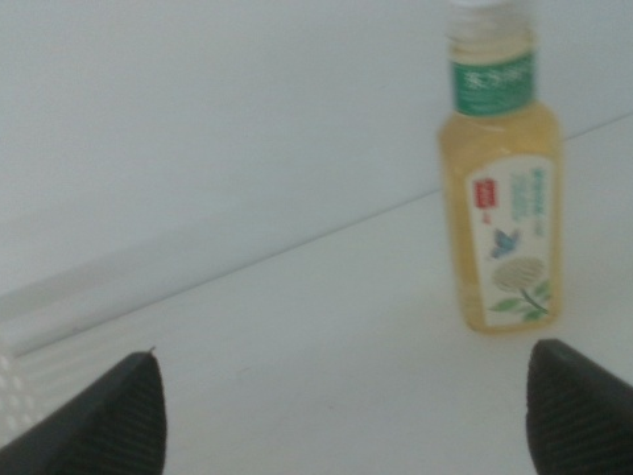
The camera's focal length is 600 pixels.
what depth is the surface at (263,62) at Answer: About 417 mm
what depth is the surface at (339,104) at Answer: About 451 mm
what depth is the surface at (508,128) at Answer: About 292 mm
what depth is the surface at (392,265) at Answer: About 455 mm
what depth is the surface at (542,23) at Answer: About 468 mm
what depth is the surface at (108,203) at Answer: About 437 mm
